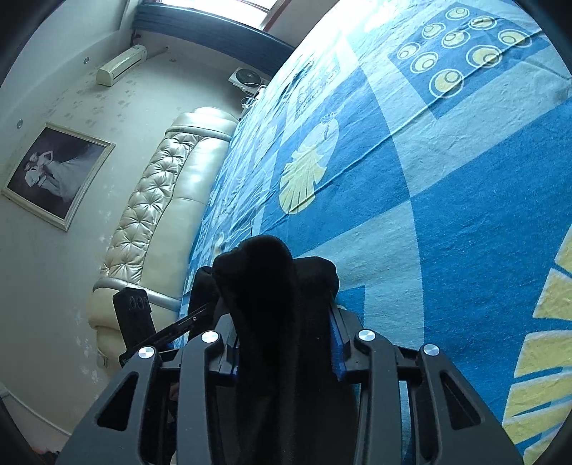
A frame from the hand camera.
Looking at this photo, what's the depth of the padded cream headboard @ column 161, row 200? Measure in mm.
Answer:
1219
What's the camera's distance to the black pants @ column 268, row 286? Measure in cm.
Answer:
8.8
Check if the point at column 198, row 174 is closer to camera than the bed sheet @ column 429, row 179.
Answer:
No.
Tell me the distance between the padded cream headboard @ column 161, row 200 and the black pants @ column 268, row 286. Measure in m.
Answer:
1.418
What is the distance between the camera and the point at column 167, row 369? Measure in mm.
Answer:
58
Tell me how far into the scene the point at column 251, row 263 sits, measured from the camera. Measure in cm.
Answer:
8.4
